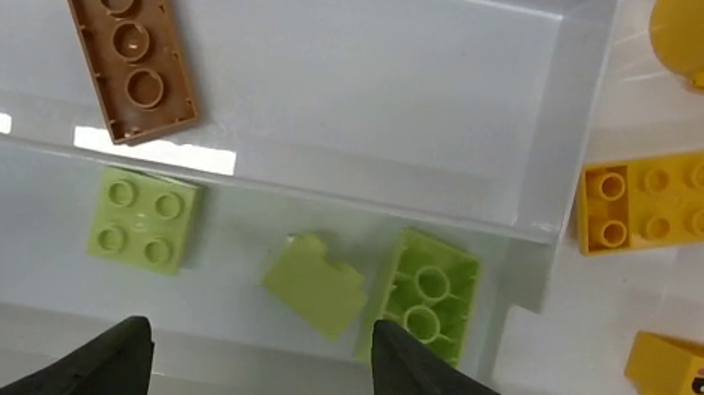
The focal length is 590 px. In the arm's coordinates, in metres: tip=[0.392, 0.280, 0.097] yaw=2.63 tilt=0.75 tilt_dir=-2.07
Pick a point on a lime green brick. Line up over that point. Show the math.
Lime green brick: at (143, 212)
Where the gripper would land: (267, 295)
Gap right in the image ≈ -0.043 m
Gap up in the image ≈ 0.027 m
Image right, in the arm's axes = (cos(yaw), sin(yaw)) = (cos(2.63), sin(2.63)) = (-0.872, 0.490)
Image up, in the arm's axes = (-sin(yaw), cos(yaw)) = (-0.490, -0.872)
Move = gap right × image right + gap up × image up = -0.043 × (-0.872, 0.490) + 0.027 × (-0.490, -0.872) = (0.024, -0.045) m
Target = tip + move = (0.392, 0.280) + (0.024, -0.045) = (0.416, 0.235) m
Length of the move = √(0.024² + (-0.045)²) = 0.051 m
Lined up already (within 0.02 m)? 0.051 ≥ 0.02, so no
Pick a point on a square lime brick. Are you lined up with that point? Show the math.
Square lime brick: at (427, 280)
Where the gripper would land: (267, 295)
Gap right in the image ≈ 0.055 m
Gap up in the image ≈ 0.004 m
Image right, in the arm's axes = (cos(yaw), sin(yaw)) = (cos(2.63), sin(2.63)) = (-0.872, 0.490)
Image up, in the arm's axes = (-sin(yaw), cos(yaw)) = (-0.490, -0.872)
Move = gap right × image right + gap up × image up = 0.055 × (-0.872, 0.490) + 0.004 × (-0.490, -0.872) = (-0.050, 0.023) m
Target = tip + move = (0.392, 0.280) + (-0.050, 0.023) = (0.342, 0.303) m
Length of the move = √((-0.050)² + 0.023²) = 0.055 m
Lined up (within 0.02 m)? 0.055 ≥ 0.02, so no
